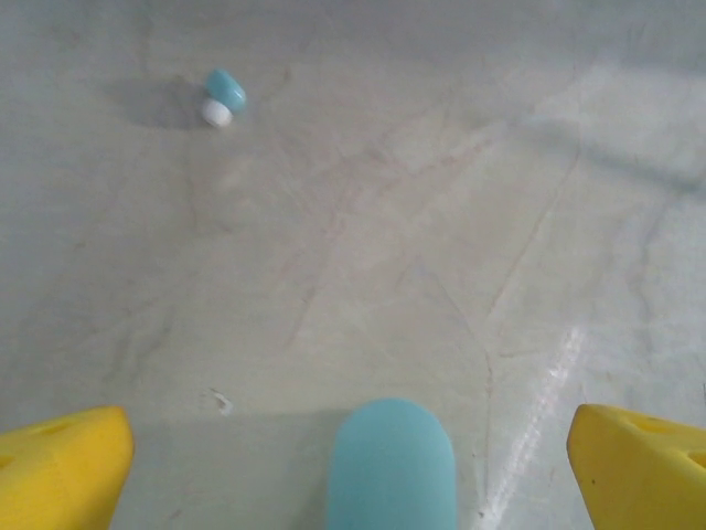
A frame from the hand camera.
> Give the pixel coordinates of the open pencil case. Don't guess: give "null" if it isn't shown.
null
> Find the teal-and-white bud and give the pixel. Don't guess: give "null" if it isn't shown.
<221, 97>
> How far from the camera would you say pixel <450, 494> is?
about 15.3cm
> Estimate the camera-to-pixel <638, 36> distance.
about 24.0cm
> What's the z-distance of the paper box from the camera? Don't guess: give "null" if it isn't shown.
null
